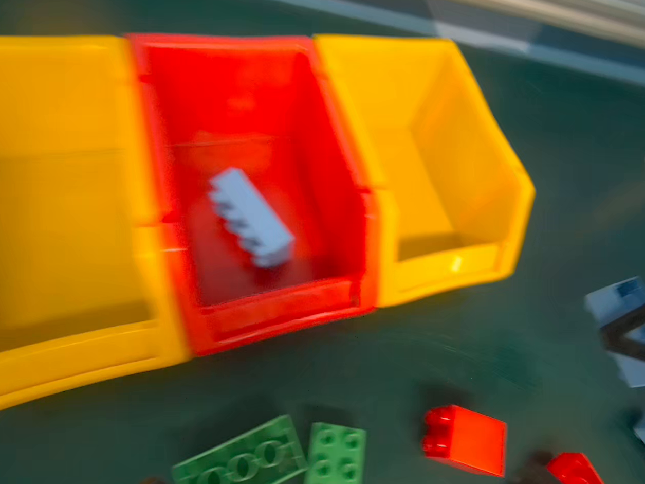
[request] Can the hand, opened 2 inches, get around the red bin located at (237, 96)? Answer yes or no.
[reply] No.
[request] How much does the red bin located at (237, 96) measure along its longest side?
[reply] Estimated 7.1 inches.
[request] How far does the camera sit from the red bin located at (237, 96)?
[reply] 9.9 inches or so.
